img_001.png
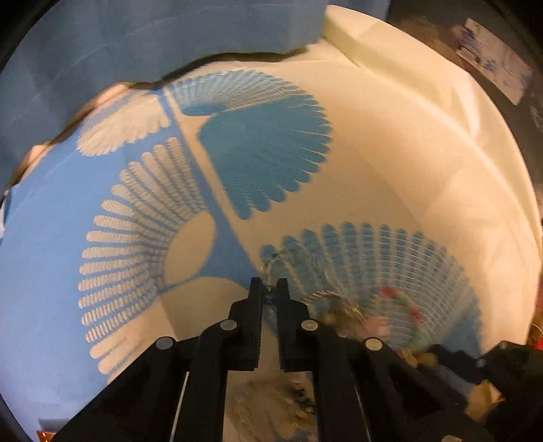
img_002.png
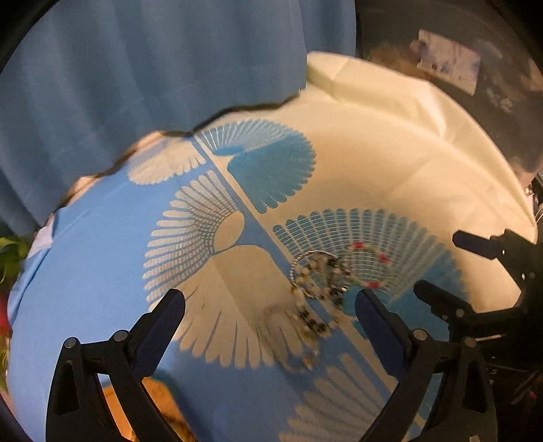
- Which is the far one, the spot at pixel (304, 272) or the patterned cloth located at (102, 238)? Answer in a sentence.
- That's the patterned cloth located at (102, 238).
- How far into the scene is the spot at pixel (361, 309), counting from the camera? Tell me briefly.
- Looks like 3.9 in.
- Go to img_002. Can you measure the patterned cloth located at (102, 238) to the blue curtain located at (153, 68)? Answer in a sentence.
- My estimate is 12.0 in.
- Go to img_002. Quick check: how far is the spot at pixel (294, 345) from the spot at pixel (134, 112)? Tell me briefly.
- Estimated: 19.0 in.
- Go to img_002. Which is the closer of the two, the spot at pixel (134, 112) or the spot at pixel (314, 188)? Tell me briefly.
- Looks like the spot at pixel (314, 188).
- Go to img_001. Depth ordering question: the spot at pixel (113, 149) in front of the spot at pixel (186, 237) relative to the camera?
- no
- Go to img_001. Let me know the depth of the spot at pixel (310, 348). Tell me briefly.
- 2.7 in or so.
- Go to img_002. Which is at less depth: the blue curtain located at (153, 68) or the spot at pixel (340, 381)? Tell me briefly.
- the spot at pixel (340, 381)
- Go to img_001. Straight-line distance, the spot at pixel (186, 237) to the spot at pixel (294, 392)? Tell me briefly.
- Close to 4.9 in.
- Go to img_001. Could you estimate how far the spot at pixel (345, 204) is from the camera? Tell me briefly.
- 6.0 in, roughly.
